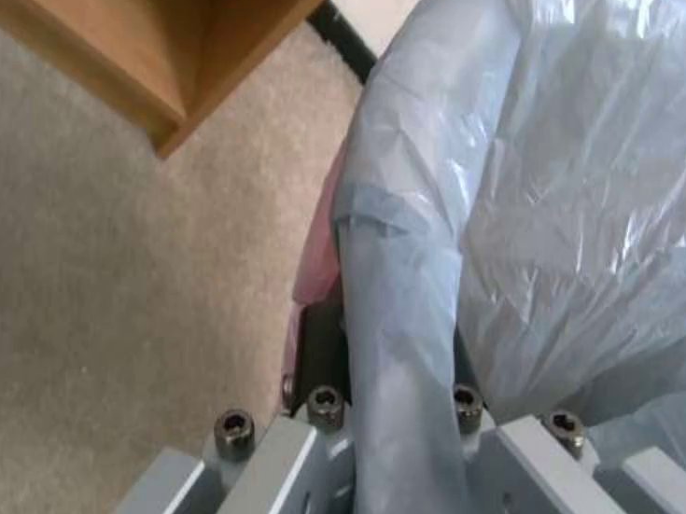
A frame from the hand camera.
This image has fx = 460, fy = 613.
> Please compute the straight-line distance between point (294, 145) and point (189, 340). (in cm) Tell me briefly.
The distance separating point (294, 145) and point (189, 340) is roughly 30.1 centimetres.
> Please compute the straight-line distance between point (174, 247) and point (106, 62). (in cm) Tell me briefly.
The distance separating point (174, 247) and point (106, 62) is roughly 15.6 centimetres.
> Please compute the straight-line distance between point (128, 338) and point (175, 382). (in cm) Tell me briefly.
The distance separating point (128, 338) and point (175, 382) is roughly 6.1 centimetres.
> From this vantage point, how far off is point (174, 247), in cm? Answer in a sentence.
In this image, the depth of point (174, 247) is roughly 50.2 centimetres.
> What is the distance between the camera and point (175, 382), in cm? Answer in a sentence.
From the look of it, point (175, 382) is 47.0 centimetres from the camera.
> Estimate the distance between the camera and point (150, 159). (in cm) Answer in a sentence.
Seen from the camera, point (150, 159) lies at a depth of 50.2 centimetres.
> How far does the camera sit from point (189, 340), in cm? Answer in a sentence.
Seen from the camera, point (189, 340) lies at a depth of 49.4 centimetres.
